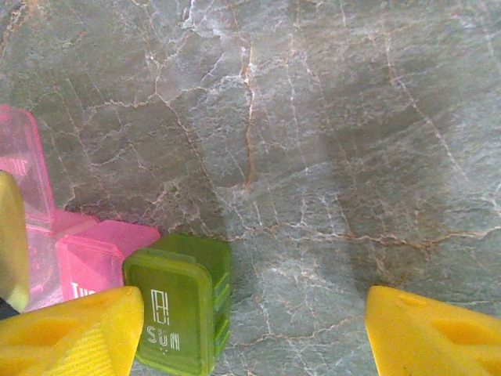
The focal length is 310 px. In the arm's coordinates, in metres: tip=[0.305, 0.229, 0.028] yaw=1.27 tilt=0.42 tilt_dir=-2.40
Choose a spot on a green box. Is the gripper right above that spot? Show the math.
Green box: pixel (176, 309)
Spot straight below the gripper: (267, 280)
Error right in the image ≈ -0.019 m
Error up in the image ≈ 0.000 m
Image right, in the arm's axes = (cos(yaw), sin(yaw)) = (cos(1.27), sin(1.27)) = (0.296, 0.955)
Image up, in the arm's axes = (-sin(yaw), cos(yaw)) = (-0.955, 0.296)
Move = error right · image right + error up · image up = -0.019 · (0.296, 0.955) + 0.000 · (-0.955, 0.296) = (-0.006, -0.018) m
New position = tip + move = (0.305, 0.229) + (-0.006, -0.018) = (0.299, 0.211) m
Distance to move = √((-0.006)² + (-0.018)²) = 0.019 m
Lined up (within 0.02 m)? 0.019 < 0.02, so yes
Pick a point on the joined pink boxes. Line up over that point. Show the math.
Joined pink boxes: pixel (94, 262)
Spot straight below the gripper: (267, 280)
Error right in the image ≈ -0.051 m
Error up in the image ≈ 0.008 m
Image right, in the arm's axes = (cos(yaw), sin(yaw)) = (cos(1.27), sin(1.27)) = (0.296, 0.955)
Image up, in the arm's axes = (-sin(yaw), cos(yaw)) = (-0.955, 0.296)
Move = error right · image right + error up · image up = -0.051 · (0.296, 0.955) + 0.008 · (-0.955, 0.296) = (-0.023, -0.046) m
New position = tip + move = (0.305, 0.229) + (-0.023, -0.046) = (0.282, 0.183) m
Distance to move = √((-0.023)² + (-0.046)²) = 0.051 m
Lined up already (within 0.02 m)? 0.051 ≥ 0.02, so no
